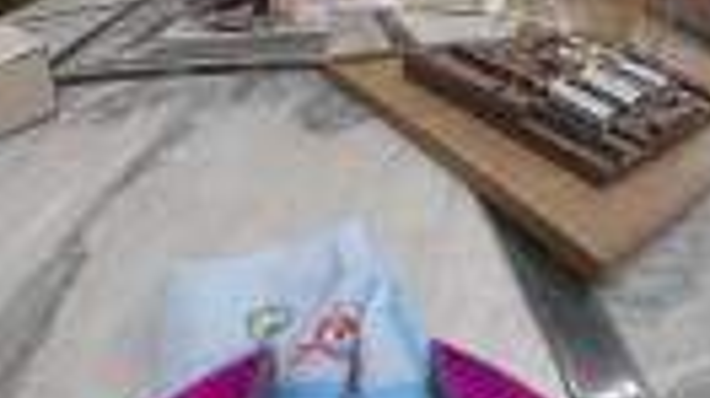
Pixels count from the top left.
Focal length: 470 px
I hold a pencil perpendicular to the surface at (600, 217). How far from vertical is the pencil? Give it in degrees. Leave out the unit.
1
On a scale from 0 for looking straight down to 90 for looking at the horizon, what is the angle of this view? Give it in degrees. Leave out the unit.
55
